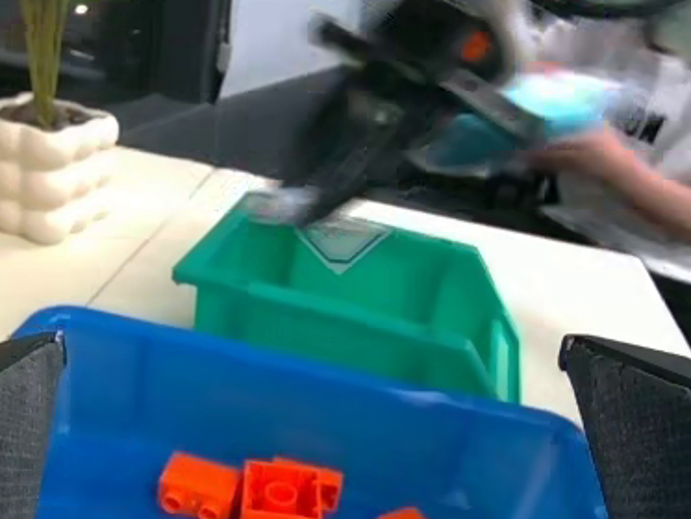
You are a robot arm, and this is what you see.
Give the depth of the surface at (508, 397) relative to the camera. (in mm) 382
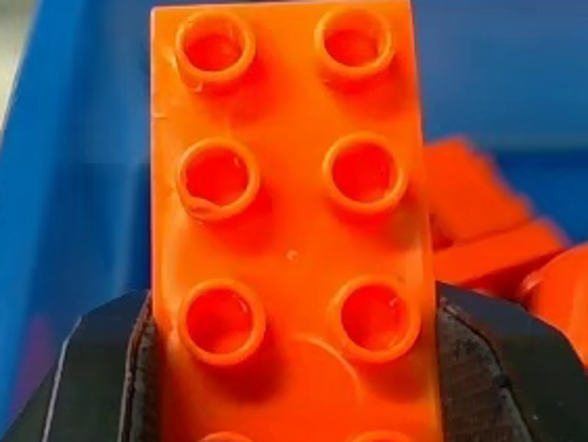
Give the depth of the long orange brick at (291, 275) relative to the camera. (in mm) 90
